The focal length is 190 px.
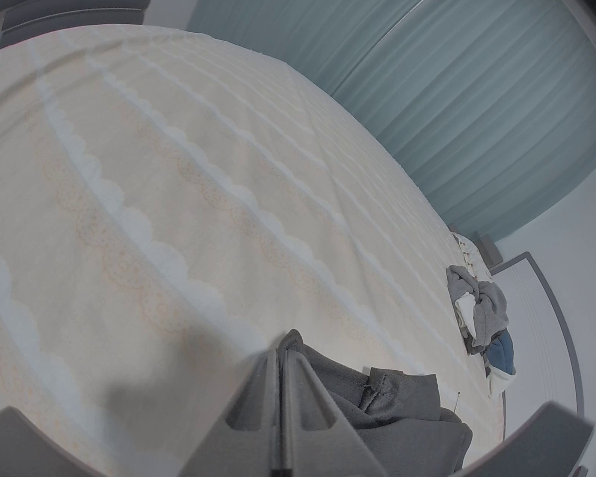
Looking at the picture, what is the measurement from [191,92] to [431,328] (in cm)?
44.8

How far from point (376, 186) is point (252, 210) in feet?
1.064

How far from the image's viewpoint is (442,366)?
0.211 metres

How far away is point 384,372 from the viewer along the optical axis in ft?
0.378

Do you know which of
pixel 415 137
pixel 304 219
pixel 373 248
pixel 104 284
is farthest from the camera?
pixel 415 137

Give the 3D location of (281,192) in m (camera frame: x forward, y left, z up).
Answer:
(0.176, 0.014, 0.042)

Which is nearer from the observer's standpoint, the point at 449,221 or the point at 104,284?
the point at 104,284

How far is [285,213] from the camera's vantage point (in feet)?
0.539

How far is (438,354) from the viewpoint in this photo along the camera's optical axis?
0.711 ft

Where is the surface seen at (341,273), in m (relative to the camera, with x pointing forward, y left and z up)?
(0.167, -0.038, -0.030)

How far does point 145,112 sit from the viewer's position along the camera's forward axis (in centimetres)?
12.8

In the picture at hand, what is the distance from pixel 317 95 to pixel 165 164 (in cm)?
77.5

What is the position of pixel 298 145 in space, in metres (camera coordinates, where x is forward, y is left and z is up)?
(0.259, -0.002, 0.130)

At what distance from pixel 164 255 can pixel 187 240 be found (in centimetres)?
1.6

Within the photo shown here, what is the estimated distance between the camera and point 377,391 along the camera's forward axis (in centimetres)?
10.6

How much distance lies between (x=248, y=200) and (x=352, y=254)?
11.3 cm

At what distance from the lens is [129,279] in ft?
0.232

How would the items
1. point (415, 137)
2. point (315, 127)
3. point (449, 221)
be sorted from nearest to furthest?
point (315, 127) < point (415, 137) < point (449, 221)

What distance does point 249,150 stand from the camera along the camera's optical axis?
18.3 cm

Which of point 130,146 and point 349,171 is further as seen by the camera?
point 349,171

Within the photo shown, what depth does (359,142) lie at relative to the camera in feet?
1.865

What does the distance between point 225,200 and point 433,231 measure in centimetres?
71.7
